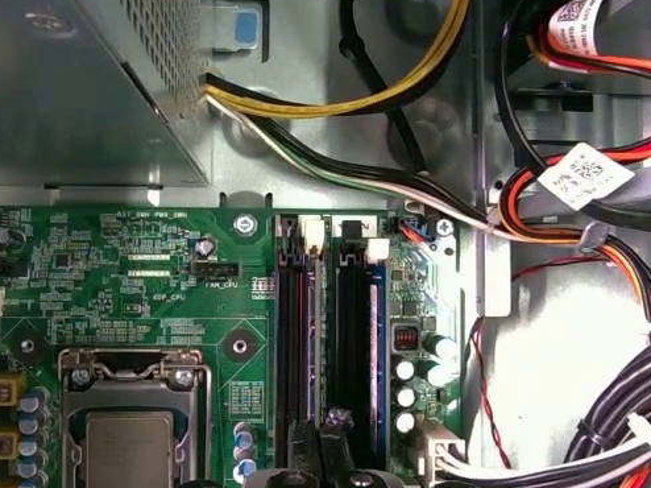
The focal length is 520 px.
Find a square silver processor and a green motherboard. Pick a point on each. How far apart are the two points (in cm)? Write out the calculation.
Square silver processor: pixel (129, 445), depth ≈ 17.9 cm
Green motherboard: pixel (70, 360), depth ≈ 18.2 cm
Gap across the image ≈ 3.6 cm
Depth gap = 18.2 - 17.9 = 0.3 cm
Total distance = √(gap across the image² + depth gap²) = √(3.6² + 0.3²) = 3.6 cm
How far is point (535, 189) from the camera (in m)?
0.17
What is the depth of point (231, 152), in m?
0.20
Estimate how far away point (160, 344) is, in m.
0.19
